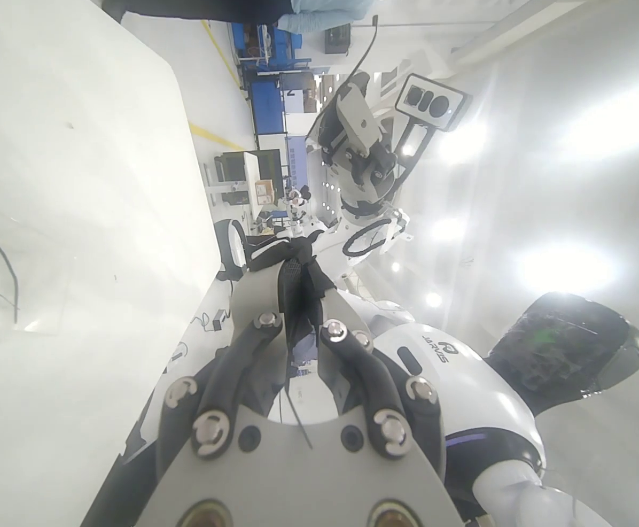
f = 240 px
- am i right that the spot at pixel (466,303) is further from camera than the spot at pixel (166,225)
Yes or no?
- Yes.
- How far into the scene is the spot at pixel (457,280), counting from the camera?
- 4.99 m, roughly.
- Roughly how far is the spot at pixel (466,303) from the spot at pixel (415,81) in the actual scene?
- About 5.47 m.
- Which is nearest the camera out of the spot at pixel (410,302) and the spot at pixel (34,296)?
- That would be the spot at pixel (34,296).
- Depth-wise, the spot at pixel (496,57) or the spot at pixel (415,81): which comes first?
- The nearer one is the spot at pixel (415,81).
